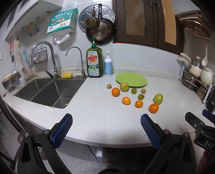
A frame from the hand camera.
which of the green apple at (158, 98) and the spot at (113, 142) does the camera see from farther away Farther: the green apple at (158, 98)
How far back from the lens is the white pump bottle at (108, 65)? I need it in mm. The white pump bottle at (108, 65) sits about 571 millimeters away.
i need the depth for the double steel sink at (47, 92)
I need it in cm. Looks like 56.6 centimeters.
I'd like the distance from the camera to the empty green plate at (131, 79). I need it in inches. 22.3 inches, roughly.
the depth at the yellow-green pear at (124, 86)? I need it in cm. It's about 42.0 centimeters away.
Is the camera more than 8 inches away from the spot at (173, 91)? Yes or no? Yes.
